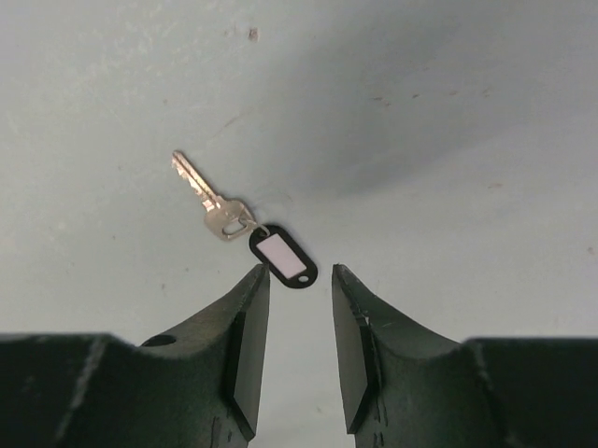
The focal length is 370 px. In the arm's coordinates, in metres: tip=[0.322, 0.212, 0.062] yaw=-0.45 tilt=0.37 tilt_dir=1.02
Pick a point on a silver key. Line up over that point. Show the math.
Silver key: pixel (229, 219)
Where the gripper would land: (297, 216)
Error right in the picture ≈ -0.035 m
Error up in the picture ≈ -0.001 m
Picture right, in the arm's axes = (cos(yaw), sin(yaw)) = (cos(-0.45), sin(-0.45)) = (0.900, -0.435)
Picture up, in the arm's axes = (-sin(yaw), cos(yaw)) = (0.435, 0.900)
Move = error right * picture right + error up * picture up = -0.035 * (0.900, -0.435) + (-0.001) * (0.435, 0.900) = (-0.032, 0.014) m
Goal = tip + move = (0.322, 0.212) + (-0.032, 0.014) = (0.290, 0.226) m
Length of the move = sqrt((-0.032)^2 + 0.014^2) = 0.035 m
Lined up already (within 0.02 m)? 0.035 >= 0.02, so no
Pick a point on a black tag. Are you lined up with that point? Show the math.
Black tag: pixel (277, 249)
Where the gripper would land: (297, 216)
Error right in the picture ≈ -0.011 m
Error up in the picture ≈ -0.021 m
Picture right, in the arm's axes = (cos(yaw), sin(yaw)) = (cos(-0.45), sin(-0.45)) = (0.900, -0.435)
Picture up, in the arm's axes = (-sin(yaw), cos(yaw)) = (0.435, 0.900)
Move = error right * picture right + error up * picture up = -0.011 * (0.900, -0.435) + (-0.021) * (0.435, 0.900) = (-0.019, -0.014) m
Goal = tip + move = (0.322, 0.212) + (-0.019, -0.014) = (0.303, 0.198) m
Length of the move = sqrt((-0.019)^2 + (-0.014)^2) = 0.024 m
Lined up (within 0.02 m)? 0.024 >= 0.02, so no
